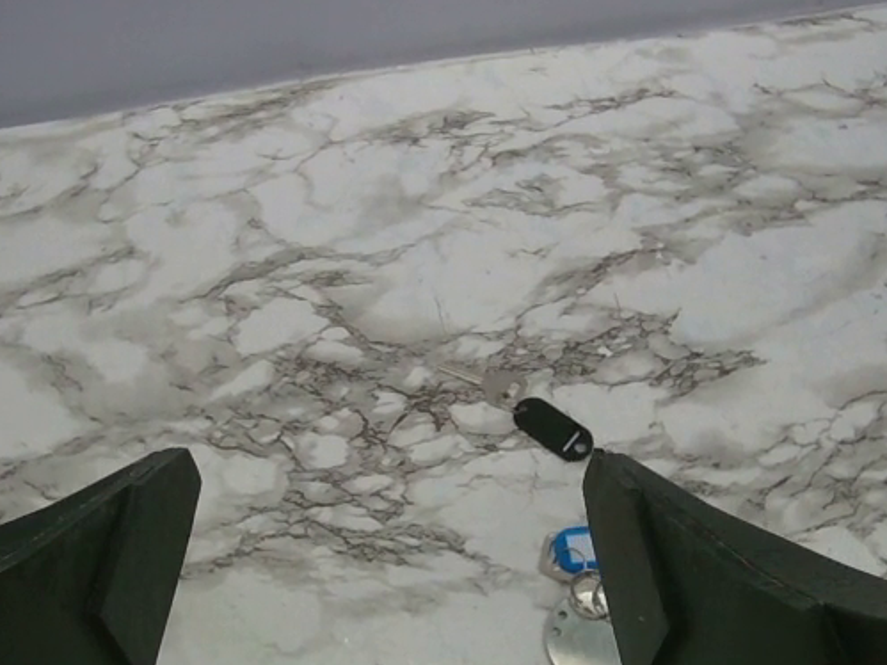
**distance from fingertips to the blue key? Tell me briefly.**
Something like 22.2 centimetres.

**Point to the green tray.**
I can't answer that: there isn't a green tray in the photo.

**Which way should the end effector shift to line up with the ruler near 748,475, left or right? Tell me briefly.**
I don't see a ruler.

